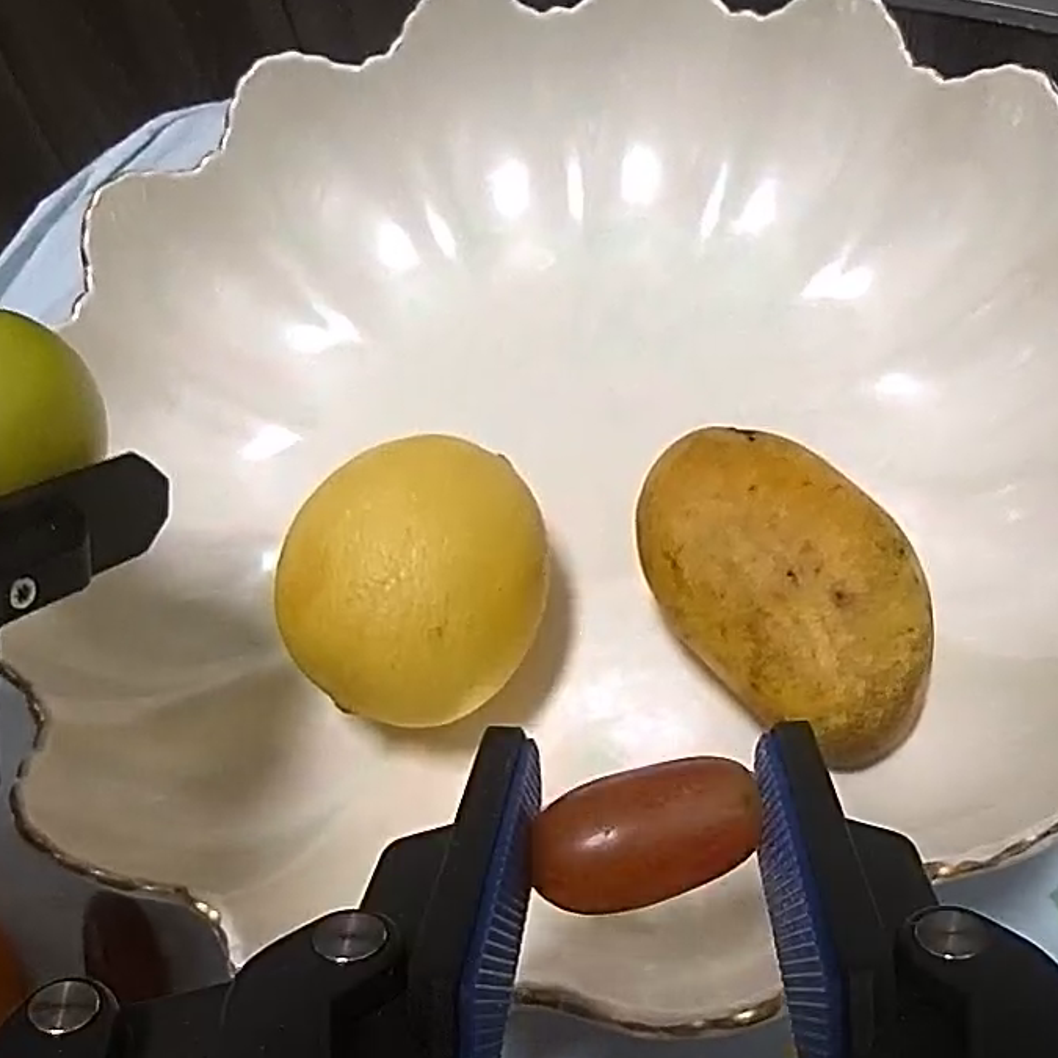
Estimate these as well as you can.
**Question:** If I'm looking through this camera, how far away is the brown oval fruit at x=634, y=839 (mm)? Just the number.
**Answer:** 108

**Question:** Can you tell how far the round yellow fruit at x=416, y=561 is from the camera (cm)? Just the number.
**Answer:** 17.4

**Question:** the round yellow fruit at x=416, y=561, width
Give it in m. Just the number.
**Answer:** 0.053

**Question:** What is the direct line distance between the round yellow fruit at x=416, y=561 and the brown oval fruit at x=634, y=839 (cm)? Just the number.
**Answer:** 8.2

